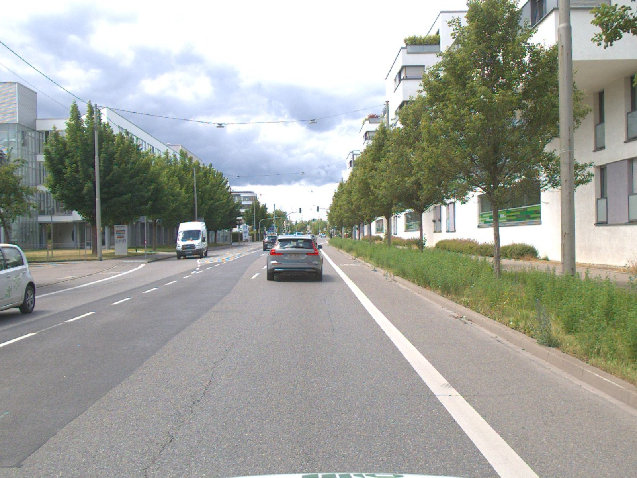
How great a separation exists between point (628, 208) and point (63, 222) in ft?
232

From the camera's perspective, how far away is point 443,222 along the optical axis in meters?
55.8

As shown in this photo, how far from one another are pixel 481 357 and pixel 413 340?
56.8 inches

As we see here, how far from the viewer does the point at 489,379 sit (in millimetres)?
6865

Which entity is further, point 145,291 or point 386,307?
point 145,291

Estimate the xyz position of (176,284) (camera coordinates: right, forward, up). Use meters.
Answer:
(-4.66, 21.05, -1.41)

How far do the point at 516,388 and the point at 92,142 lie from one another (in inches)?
1766

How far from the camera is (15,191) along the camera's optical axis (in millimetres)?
47380

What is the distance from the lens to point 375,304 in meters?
14.2

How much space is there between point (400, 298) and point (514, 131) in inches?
201

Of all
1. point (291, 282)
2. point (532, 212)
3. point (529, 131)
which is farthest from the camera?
point (532, 212)

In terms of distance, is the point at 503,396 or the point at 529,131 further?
the point at 529,131

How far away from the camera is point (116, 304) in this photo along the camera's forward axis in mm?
15114

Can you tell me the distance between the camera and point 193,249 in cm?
4910

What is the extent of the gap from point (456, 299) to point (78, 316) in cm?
799

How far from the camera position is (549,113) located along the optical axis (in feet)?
51.4

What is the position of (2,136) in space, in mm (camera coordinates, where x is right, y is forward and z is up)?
(-37444, 76126, 11543)

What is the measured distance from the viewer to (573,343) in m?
7.79

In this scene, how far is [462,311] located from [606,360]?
220 inches

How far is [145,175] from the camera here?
5537cm

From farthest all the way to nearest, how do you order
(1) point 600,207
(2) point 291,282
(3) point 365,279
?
(1) point 600,207
(3) point 365,279
(2) point 291,282

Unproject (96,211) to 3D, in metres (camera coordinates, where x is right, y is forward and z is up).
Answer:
(-16.24, 47.13, 1.93)

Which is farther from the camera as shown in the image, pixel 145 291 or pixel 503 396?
pixel 145 291
